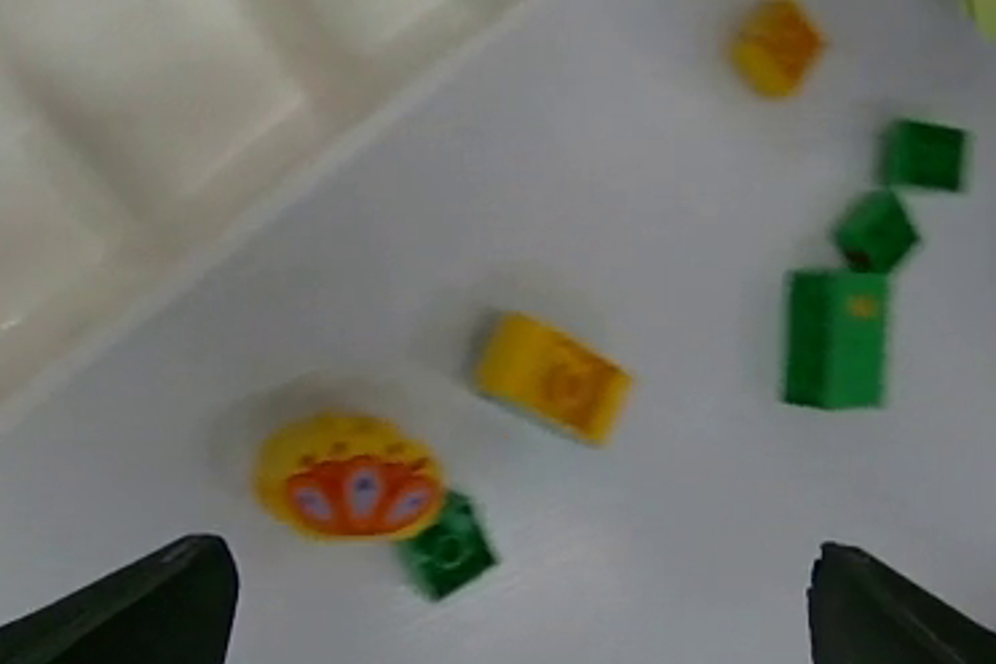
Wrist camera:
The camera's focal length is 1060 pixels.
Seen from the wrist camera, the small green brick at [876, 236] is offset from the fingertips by 161 millimetres right.
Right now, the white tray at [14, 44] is 275 millimetres from the gripper tips.
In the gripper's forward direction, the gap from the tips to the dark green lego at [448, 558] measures 146 millimetres.
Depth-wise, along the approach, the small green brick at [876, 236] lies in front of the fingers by 316 millimetres.
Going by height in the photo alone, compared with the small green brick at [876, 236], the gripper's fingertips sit lower.
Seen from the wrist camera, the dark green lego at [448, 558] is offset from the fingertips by 33 millimetres left.
